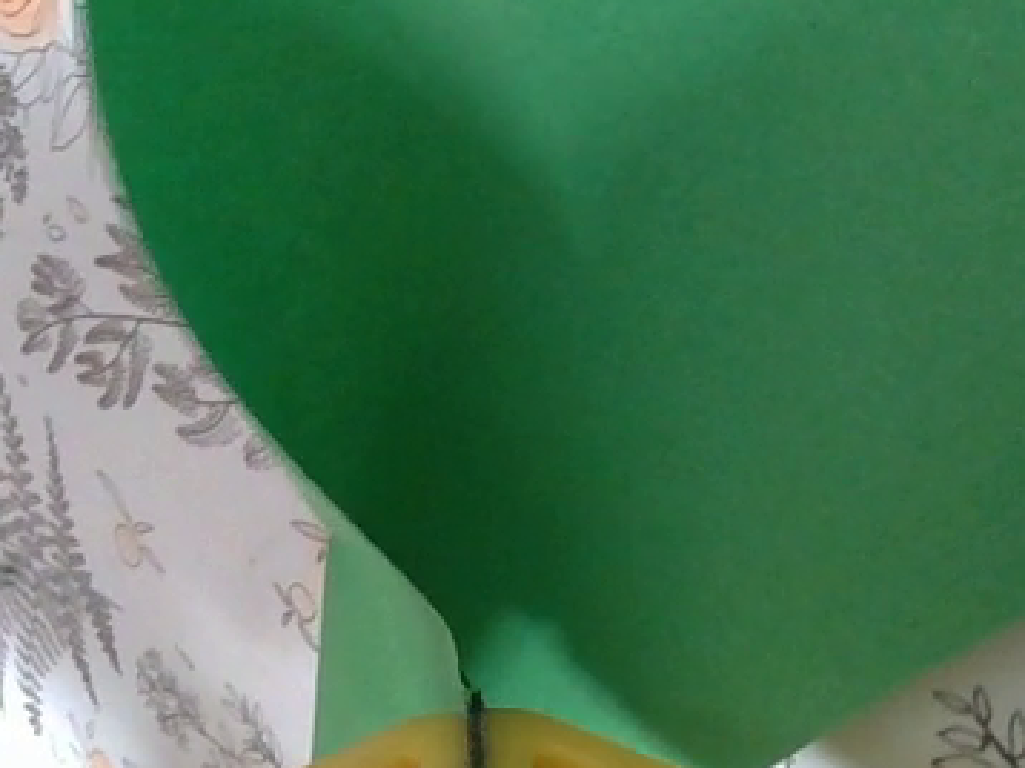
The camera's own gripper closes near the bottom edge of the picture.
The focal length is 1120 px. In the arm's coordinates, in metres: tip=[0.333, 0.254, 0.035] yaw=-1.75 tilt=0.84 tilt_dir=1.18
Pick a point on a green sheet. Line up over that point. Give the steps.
Green sheet: at (734, 227)
Going straight down, the gripper lands at: (606, 685)
Gap right in the image ~ 0.010 m
Gap up in the image ~ 0.045 m
Image right, in the arm's axes = (cos(yaw), sin(yaw)) = (cos(-1.75), sin(-1.75)) = (-0.178, -0.984)
Image up, in the arm's axes = (-sin(yaw), cos(yaw)) = (0.984, -0.178)
Move = gap right * image right + gap up * image up = 0.010 * (-0.178, -0.984) + 0.045 * (0.984, -0.178) = (0.043, -0.018) m
Goal = tip + move = (0.333, 0.254) + (0.043, -0.018) = (0.376, 0.236) m
Length of the move = sqrt(0.043**2 + (-0.018)**2) = 0.047 m
Lined up before moving (within 0.02 m)? 0.047 >= 0.02, so no
